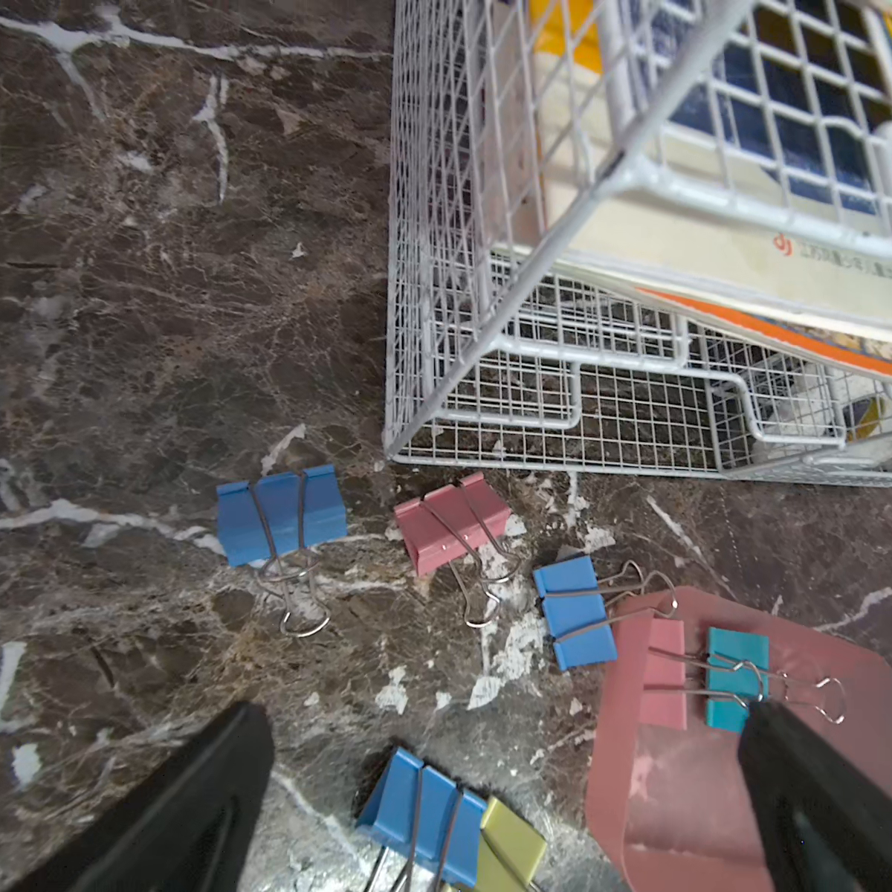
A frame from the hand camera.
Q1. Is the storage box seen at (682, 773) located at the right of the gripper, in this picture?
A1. Yes.

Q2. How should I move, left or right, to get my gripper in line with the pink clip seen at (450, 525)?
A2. Left.

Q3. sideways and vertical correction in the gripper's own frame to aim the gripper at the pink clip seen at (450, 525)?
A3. Left 2.6 cm; down 5.0 cm.

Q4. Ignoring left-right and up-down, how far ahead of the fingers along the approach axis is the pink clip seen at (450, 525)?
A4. 13.2 cm.

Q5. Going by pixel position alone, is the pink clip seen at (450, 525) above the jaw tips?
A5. Yes.

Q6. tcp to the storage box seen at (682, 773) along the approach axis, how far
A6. 10.7 cm.

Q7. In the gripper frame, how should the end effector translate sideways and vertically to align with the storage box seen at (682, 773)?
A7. Right 9.8 cm; down 18.8 cm.

